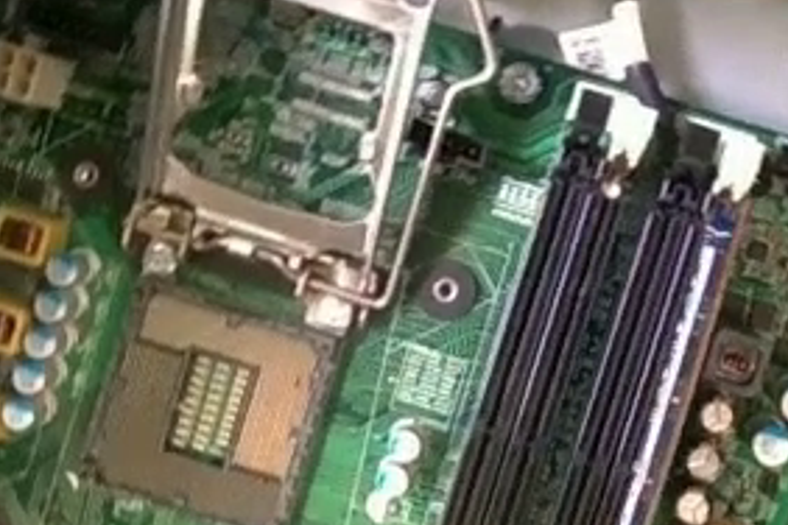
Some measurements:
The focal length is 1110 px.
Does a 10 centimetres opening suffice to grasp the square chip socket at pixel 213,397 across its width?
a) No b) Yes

b) Yes

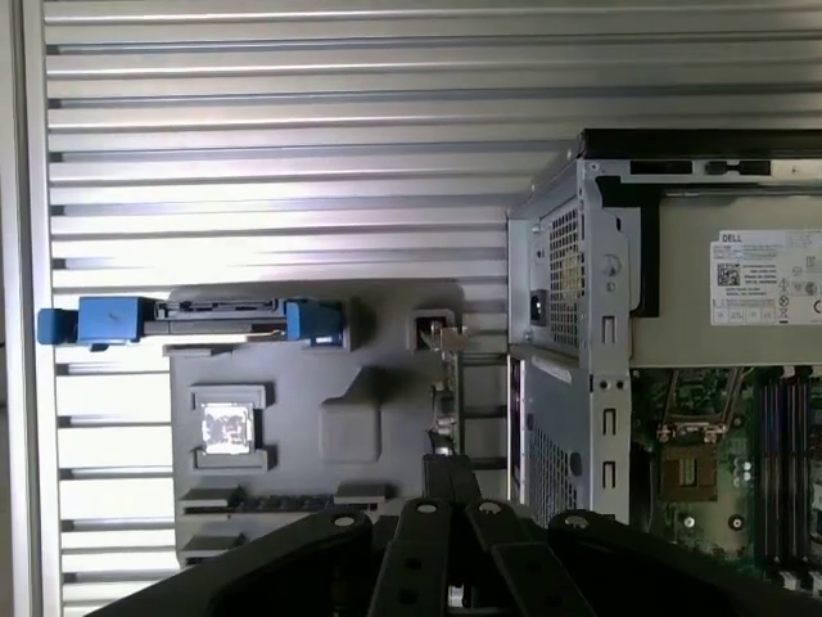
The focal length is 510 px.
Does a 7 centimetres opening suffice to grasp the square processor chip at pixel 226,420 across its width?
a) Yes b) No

a) Yes

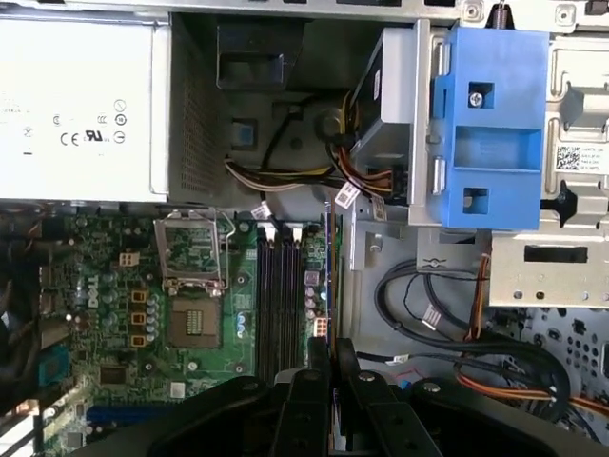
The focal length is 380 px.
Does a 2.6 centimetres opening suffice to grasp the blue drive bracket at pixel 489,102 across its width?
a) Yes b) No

b) No

